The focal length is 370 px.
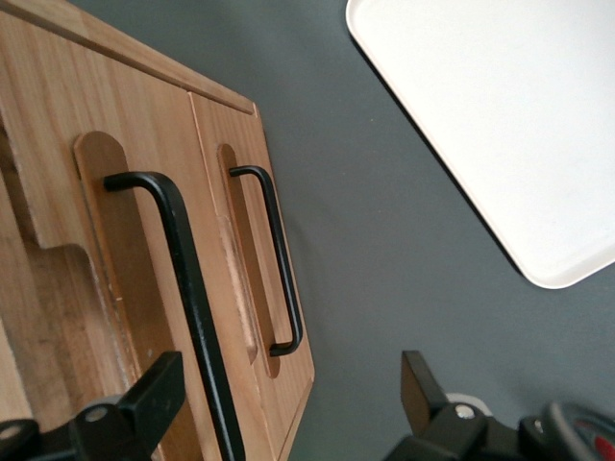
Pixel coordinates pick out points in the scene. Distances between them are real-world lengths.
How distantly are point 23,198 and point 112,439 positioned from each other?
0.096 meters

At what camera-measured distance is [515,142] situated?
0.382m

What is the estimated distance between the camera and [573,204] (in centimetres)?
38.1

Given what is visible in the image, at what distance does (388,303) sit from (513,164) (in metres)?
0.205

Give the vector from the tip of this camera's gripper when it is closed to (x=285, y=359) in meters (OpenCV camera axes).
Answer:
(-0.017, 0.077, 0.220)

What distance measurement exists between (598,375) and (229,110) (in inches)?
19.00

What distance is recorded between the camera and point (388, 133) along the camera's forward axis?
1.337 feet

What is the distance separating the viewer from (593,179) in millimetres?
373

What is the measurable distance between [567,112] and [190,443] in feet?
1.417

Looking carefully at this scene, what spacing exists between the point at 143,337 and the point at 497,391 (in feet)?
1.371

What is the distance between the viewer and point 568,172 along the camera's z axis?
0.377 m

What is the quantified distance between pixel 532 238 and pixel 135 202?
0.387m

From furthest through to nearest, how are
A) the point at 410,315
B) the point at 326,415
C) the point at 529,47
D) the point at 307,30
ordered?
the point at 326,415 > the point at 410,315 > the point at 307,30 > the point at 529,47

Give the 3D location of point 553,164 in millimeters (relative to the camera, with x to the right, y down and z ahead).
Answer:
(249, -68, 378)

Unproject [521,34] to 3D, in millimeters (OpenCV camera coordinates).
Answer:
(208, -196, 364)

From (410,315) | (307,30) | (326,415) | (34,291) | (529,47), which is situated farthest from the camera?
(326,415)

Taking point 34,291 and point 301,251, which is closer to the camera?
point 34,291

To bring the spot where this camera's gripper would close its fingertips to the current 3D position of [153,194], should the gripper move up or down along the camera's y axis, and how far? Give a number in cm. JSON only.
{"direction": "up", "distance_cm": 7.0}

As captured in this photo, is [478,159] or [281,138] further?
[281,138]

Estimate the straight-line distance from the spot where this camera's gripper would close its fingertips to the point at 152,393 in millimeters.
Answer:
56

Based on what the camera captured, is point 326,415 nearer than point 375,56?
No

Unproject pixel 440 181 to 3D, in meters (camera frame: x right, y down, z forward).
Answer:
(0.141, -0.054, 0.406)

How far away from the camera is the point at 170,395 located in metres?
0.130

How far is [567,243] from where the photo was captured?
0.388 meters

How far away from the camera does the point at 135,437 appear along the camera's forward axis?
10.6 cm

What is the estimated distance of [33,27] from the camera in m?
0.150

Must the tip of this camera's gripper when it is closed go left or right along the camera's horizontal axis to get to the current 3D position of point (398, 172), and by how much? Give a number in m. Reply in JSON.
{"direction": "right", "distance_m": 0.106}
